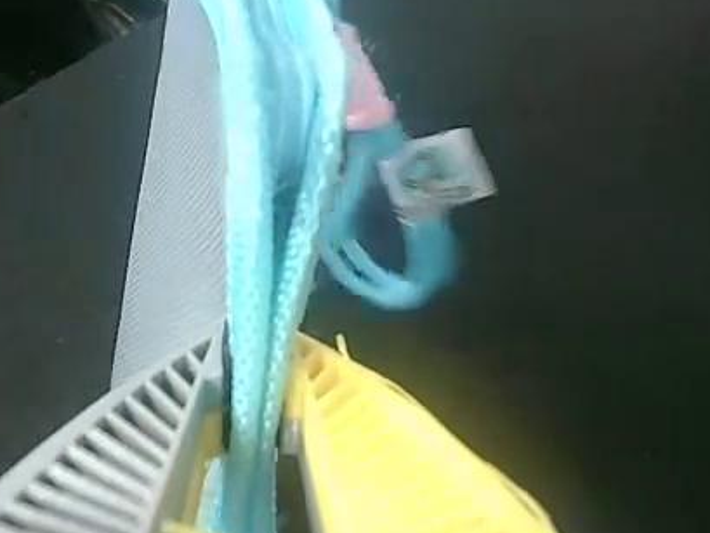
Input: distance from camera to the point at 297,238? No need to be exact.
Output: 131 millimetres.
Input: i need the depth for the point at 589,294
No need to be exact.
Output: 318 millimetres.
Input: What is the distance between the point at 389,433 and the point at 523,356, measured point to point? No need to be exact.
Output: 214 millimetres.
Input: What depth does the camera see the point at 389,433 at? No need to be exact.
Output: 106 millimetres.
Input: Report the depth value at the point at 667,271. No need to be exact.
Output: 312 millimetres.
Input: Estimate the camera's range to the point at 571,275. No need to be exact.
Output: 327 millimetres.
